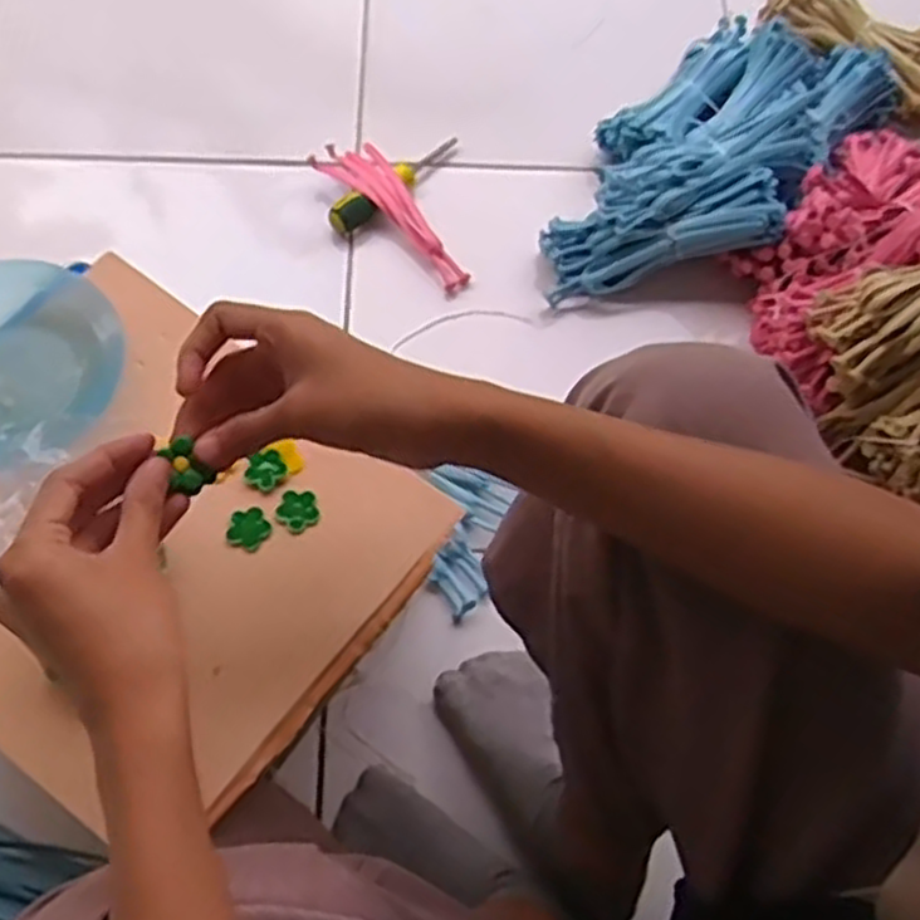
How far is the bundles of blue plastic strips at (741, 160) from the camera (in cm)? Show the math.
Opposite edges: (551, 305), (858, 47)
True size ≈ 38.3 cm
Size in the image = √((858 - 551)² + (305 - 47)²) = 401 px
Focal length ≈ 920 px
Depth = focal length × true size / size in the image = 920 × 38.3 / 401 = 87.9 cm
